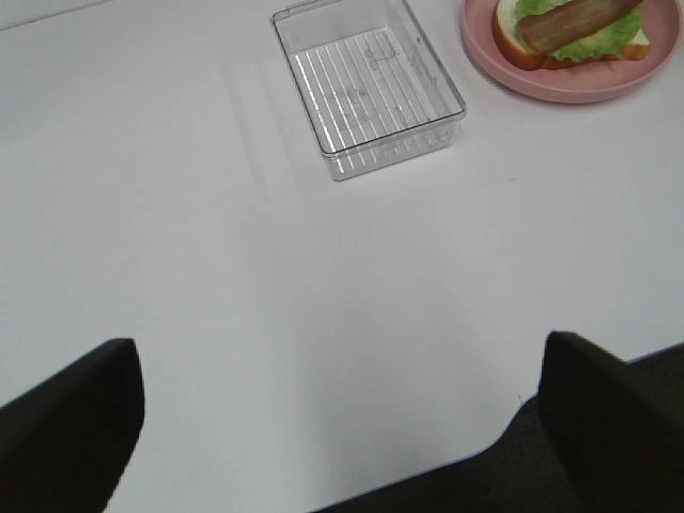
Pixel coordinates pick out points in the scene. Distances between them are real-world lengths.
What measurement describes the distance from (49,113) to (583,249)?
0.535 meters

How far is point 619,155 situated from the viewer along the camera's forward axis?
0.477 meters

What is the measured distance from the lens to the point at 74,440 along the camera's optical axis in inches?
3.62

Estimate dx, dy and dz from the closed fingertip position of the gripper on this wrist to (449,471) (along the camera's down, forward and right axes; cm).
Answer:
(13.3, 24.6, 7.5)

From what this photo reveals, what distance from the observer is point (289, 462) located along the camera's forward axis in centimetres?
37.9

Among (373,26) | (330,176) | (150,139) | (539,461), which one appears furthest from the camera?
(373,26)

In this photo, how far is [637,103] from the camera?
0.502 meters

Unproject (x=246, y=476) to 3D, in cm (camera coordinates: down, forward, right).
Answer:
(17.2, 37.7, -6.6)

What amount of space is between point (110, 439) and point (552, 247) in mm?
403

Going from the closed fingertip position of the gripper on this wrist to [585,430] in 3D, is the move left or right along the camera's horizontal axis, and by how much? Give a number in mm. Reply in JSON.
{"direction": "right", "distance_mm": 48}

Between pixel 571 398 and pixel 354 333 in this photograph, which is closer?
pixel 571 398

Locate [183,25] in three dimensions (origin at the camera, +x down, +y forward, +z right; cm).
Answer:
(-23.6, 60.4, -17.8)

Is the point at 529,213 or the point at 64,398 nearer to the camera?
the point at 64,398

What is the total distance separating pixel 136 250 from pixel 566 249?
370 mm

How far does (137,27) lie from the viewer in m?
0.608

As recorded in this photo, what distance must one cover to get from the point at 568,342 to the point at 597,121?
0.450 meters

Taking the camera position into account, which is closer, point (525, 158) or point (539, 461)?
point (539, 461)

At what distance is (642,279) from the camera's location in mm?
421

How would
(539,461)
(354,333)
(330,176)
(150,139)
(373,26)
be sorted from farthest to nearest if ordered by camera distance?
(373,26) → (150,139) → (330,176) → (354,333) → (539,461)

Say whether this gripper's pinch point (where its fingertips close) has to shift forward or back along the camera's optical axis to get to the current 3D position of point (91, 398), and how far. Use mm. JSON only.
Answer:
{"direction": "back", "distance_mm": 23}

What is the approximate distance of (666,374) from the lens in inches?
15.24

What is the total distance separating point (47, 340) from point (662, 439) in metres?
0.464

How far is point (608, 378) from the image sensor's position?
9.5 centimetres

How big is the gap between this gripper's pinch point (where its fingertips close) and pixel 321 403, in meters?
0.292

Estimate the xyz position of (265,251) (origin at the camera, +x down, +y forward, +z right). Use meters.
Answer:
(0.016, 0.461, -0.065)

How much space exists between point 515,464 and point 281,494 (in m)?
0.163

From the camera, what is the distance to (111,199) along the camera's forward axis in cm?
49.9
